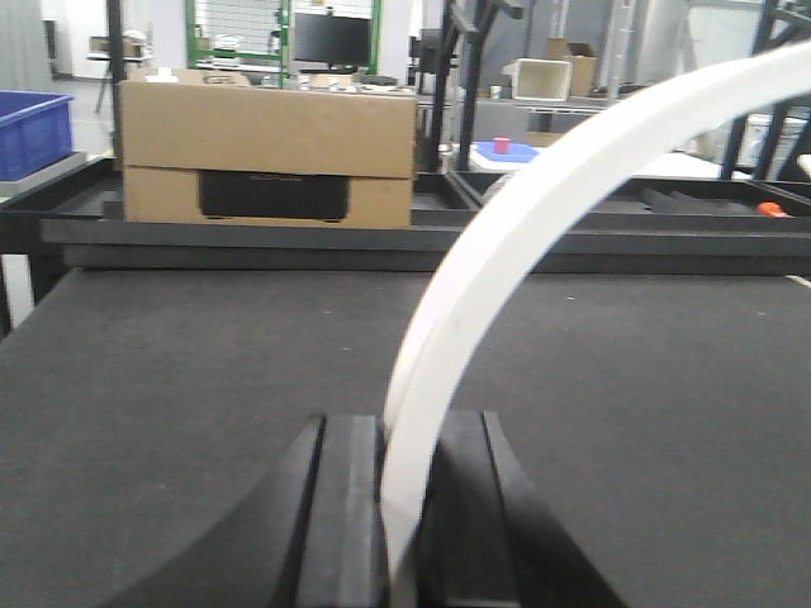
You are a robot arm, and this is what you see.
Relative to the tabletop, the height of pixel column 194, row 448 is 0.000 meters.
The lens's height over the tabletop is 0.383 meters.
